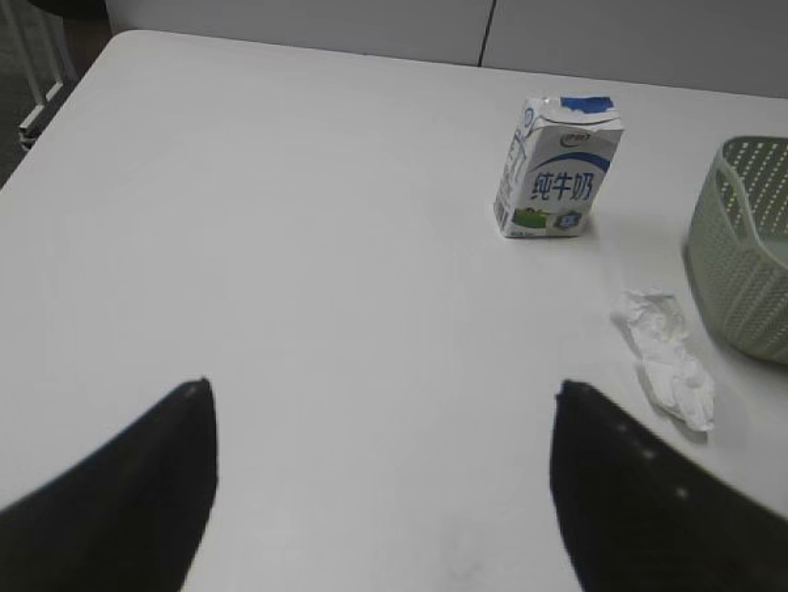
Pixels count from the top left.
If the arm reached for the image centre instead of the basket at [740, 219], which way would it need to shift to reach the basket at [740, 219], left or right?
Right

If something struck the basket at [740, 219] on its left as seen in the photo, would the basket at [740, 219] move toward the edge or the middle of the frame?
The edge

